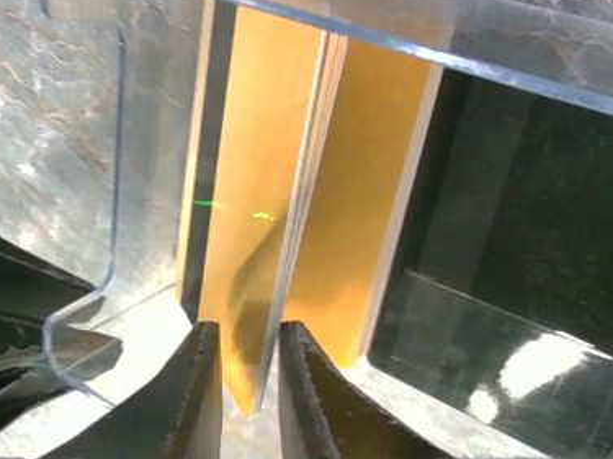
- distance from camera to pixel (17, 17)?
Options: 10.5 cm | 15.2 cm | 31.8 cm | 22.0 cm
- 22.0 cm
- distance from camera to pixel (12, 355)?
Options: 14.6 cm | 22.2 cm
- 14.6 cm
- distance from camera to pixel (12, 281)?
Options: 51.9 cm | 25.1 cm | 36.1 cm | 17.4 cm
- 17.4 cm
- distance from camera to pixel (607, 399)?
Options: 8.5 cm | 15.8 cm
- 15.8 cm
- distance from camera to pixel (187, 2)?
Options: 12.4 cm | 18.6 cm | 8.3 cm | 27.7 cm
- 18.6 cm
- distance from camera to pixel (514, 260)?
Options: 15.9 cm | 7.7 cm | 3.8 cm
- 15.9 cm
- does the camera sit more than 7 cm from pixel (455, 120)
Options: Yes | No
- Yes
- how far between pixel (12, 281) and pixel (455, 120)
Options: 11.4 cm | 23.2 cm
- 11.4 cm
